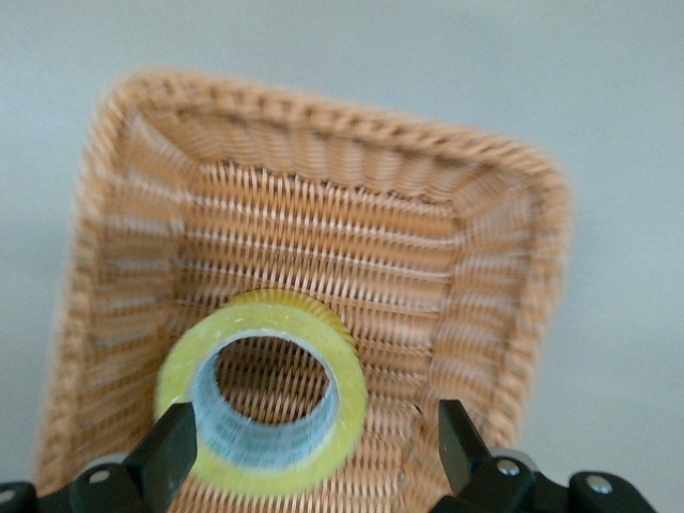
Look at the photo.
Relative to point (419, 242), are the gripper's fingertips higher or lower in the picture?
In the picture, the gripper's fingertips appear lower than point (419, 242).

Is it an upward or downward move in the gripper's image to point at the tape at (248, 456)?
Shift down, then it points at the tape at (248, 456).

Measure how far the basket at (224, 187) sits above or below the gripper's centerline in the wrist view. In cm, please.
Just 9.2 centimeters up.

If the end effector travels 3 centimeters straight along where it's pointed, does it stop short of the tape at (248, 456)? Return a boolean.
True

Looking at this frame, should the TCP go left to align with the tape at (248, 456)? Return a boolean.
True

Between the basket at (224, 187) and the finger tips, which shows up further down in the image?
The finger tips are further down in the image.

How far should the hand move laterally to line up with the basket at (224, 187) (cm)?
Looks like 6.3 centimeters to the left.

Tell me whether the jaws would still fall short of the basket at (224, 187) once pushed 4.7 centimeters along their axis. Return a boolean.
True

